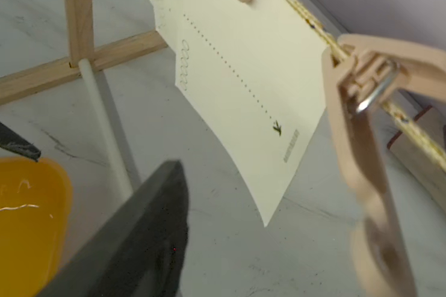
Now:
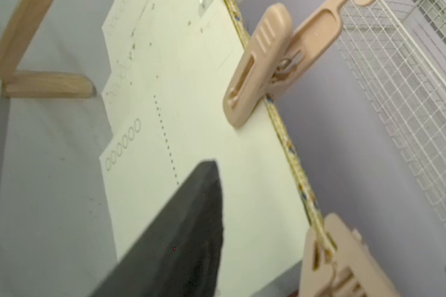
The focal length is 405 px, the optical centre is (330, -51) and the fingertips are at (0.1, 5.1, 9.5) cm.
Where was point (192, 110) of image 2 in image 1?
[214, 9]
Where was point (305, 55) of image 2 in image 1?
out of view
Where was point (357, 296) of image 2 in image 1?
[381, 76]
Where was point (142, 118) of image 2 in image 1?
[185, 37]
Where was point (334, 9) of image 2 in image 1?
out of view
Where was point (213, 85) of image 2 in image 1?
out of view
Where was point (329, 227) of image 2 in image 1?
[346, 41]
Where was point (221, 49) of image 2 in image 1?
out of view
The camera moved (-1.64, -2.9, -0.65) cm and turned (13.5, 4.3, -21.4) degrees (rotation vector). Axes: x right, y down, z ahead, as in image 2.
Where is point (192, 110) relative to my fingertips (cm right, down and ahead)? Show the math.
Same point in image 1: (214, 9)
Lens distortion: small, but non-square pixels can throw off triangulation
Estimated depth ≈ 18.1 cm
Right of the camera ≈ -6.1 cm
Down from the camera ≈ 6.8 cm
Offset = (right, down, depth) − fingertips = (-6.1, 6.8, 18.1) − (0.1, 5.1, 9.5) = (-6.2, 1.7, 8.6) cm
Is that point where the fingertips would close? no
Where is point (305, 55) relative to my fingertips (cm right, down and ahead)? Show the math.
Same point in image 1: out of view, so can't triangulate
Estimated depth ≈ 15.3 cm
Right of the camera ≈ -0.9 cm
Down from the camera ≈ 3.7 cm
Offset = (right, down, depth) − fingertips = (-0.9, 3.7, 15.3) − (0.1, 5.1, 9.5) = (-1.0, -1.4, 5.8) cm
Is that point where the fingertips would close? no
